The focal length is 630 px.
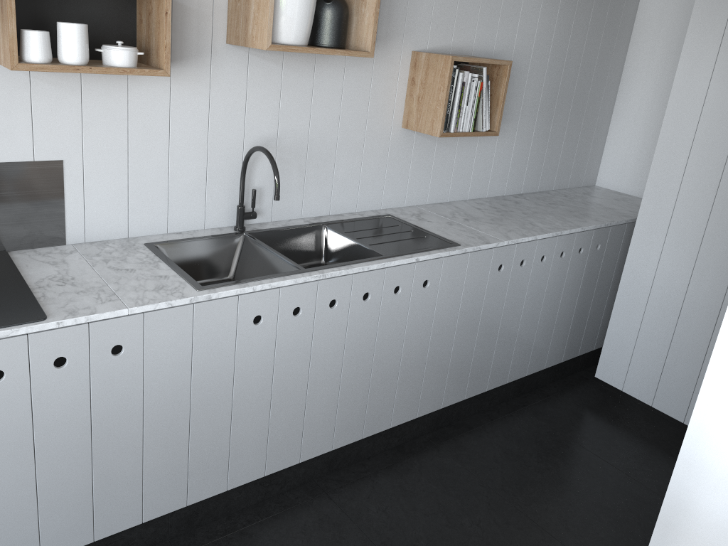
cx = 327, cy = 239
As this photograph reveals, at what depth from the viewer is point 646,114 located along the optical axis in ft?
12.3

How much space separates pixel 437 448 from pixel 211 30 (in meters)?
1.95

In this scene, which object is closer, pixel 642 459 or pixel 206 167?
pixel 206 167

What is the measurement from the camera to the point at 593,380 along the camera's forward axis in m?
3.44

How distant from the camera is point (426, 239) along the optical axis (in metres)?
2.62

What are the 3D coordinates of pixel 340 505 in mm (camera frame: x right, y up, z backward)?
(50, -998, -2353)

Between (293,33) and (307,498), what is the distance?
5.58 ft

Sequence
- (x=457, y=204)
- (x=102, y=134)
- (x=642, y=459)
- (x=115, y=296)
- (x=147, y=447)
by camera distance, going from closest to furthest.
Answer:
1. (x=115, y=296)
2. (x=147, y=447)
3. (x=102, y=134)
4. (x=642, y=459)
5. (x=457, y=204)

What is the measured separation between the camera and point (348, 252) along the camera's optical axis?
2.56 m

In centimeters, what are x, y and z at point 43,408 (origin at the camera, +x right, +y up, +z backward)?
(-77, -46, -170)

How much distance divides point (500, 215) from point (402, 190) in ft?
1.68

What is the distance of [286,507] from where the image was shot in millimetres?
2318

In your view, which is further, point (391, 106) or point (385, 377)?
point (391, 106)

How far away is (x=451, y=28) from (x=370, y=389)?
1.67 metres

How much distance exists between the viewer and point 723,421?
1.64m

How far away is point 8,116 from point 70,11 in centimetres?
38

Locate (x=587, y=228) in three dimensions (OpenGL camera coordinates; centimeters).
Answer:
(127, 5, -308)

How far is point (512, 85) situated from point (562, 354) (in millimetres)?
1444

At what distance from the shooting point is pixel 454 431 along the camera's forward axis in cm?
287

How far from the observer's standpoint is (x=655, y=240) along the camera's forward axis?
2.93 m

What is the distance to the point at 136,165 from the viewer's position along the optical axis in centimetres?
223

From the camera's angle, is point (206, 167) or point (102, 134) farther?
point (206, 167)

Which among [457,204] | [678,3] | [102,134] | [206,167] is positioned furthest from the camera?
[678,3]
